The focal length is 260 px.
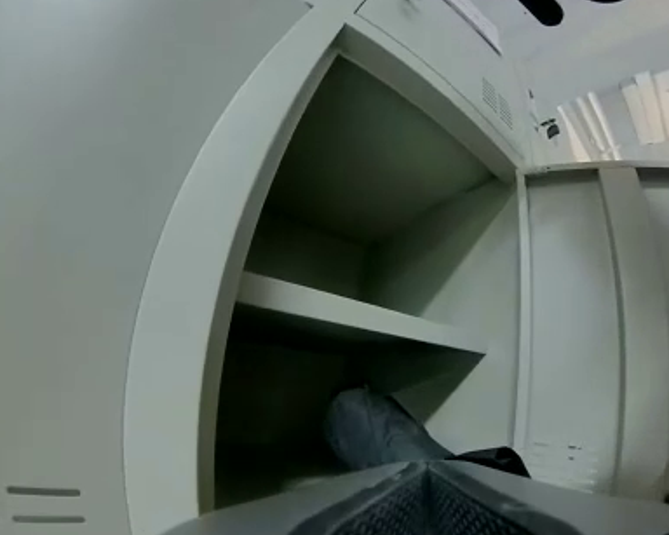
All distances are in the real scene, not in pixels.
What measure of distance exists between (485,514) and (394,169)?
382 millimetres

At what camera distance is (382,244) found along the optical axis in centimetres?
55.9

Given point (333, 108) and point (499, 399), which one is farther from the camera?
point (333, 108)

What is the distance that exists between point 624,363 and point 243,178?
309mm

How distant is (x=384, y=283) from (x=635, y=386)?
16.86 inches

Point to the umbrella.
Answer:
(371, 429)

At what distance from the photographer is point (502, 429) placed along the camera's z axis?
0.192 meters

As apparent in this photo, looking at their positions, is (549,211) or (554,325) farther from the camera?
(549,211)

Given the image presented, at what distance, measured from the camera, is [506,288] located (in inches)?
9.96

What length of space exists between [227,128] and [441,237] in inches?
13.22

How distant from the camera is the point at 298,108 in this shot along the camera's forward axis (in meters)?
0.172

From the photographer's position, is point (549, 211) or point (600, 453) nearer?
point (600, 453)

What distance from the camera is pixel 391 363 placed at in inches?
15.80

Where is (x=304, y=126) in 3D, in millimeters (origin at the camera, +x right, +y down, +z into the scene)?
(-43, -171, 330)

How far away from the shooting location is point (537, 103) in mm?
385

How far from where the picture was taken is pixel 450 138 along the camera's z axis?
27.9cm

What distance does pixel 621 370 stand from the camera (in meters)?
0.125

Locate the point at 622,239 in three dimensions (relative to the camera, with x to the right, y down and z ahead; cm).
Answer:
(27.2, -4.9, 16.4)

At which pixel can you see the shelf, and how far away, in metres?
(361, 316), 0.198 metres
